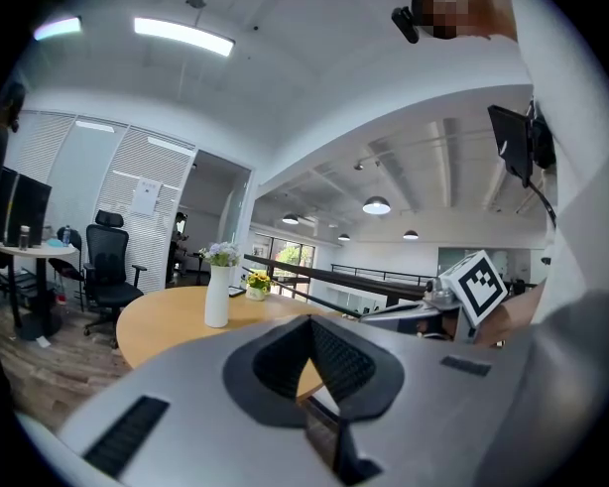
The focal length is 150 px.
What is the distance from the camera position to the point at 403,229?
5086 mm

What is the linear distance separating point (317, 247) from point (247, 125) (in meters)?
4.741

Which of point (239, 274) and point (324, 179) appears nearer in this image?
point (239, 274)

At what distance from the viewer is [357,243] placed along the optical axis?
20.677 feet

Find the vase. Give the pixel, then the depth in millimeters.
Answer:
(216,294), 471 millimeters

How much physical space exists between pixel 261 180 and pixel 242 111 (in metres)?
1.229

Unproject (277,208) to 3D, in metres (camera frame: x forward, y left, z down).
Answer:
(5.168, 0.963, -1.228)

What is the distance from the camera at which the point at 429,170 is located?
273.4 centimetres

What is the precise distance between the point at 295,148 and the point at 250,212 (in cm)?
108.2

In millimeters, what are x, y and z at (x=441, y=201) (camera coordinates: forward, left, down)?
(3741, -4436, -1360)

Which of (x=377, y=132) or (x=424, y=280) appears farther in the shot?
(x=424, y=280)

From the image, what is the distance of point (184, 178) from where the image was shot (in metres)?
1.500

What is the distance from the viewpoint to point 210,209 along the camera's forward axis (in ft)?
12.422

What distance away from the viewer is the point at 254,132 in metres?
2.034

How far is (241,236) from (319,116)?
6.133ft

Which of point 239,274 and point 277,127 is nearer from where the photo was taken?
point 239,274

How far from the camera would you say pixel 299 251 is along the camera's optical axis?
5.962 meters

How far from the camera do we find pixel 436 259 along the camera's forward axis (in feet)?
13.634
